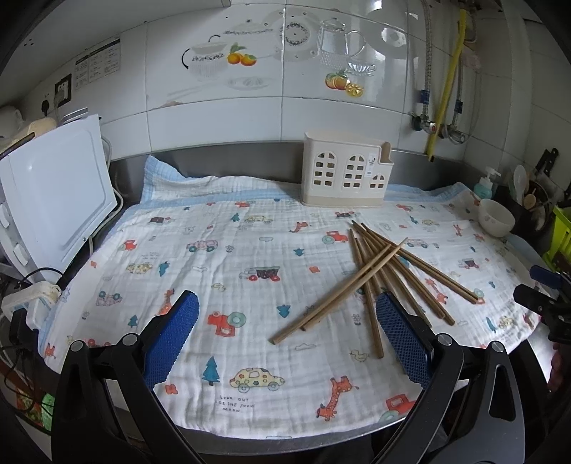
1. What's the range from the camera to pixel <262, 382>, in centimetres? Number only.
17.3
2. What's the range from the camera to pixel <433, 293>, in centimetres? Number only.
26.2
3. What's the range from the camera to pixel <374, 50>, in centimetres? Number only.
37.7
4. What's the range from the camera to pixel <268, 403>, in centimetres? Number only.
15.4
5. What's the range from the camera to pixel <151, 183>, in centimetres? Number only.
45.0
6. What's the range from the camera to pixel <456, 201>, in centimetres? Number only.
50.7
